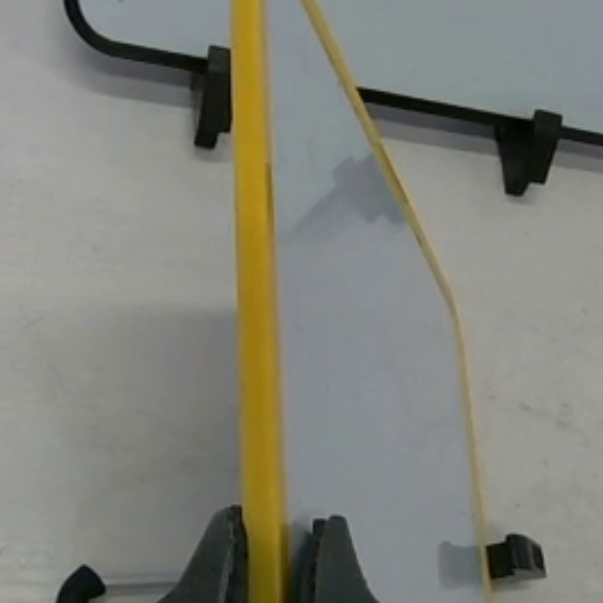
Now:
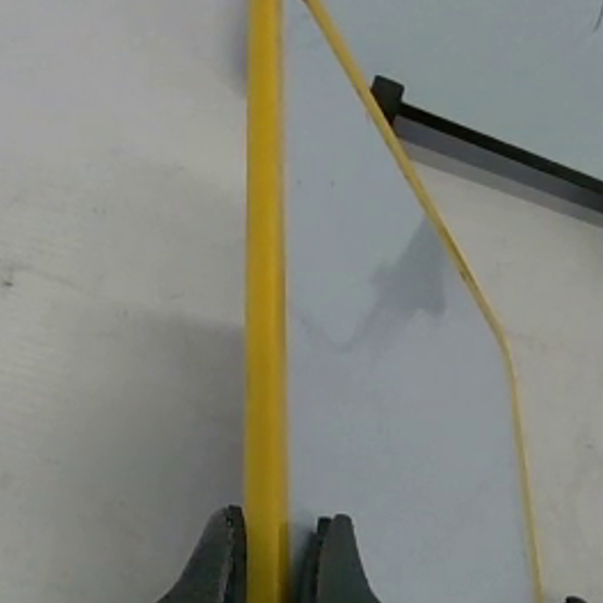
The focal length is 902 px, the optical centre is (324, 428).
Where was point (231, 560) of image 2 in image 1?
on the gripper
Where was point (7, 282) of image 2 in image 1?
out of view
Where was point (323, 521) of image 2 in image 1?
on the gripper
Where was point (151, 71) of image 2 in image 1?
out of view
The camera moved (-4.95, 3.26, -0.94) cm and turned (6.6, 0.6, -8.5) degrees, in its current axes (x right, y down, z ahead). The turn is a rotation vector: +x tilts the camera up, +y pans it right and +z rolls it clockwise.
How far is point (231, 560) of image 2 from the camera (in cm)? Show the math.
Match in image 1: it moves with the camera, so can't triangulate
Estimated depth ≈ 12.0 cm
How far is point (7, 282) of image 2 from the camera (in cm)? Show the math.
Match in image 1: out of view, so can't triangulate
Estimated depth ≈ 31.0 cm
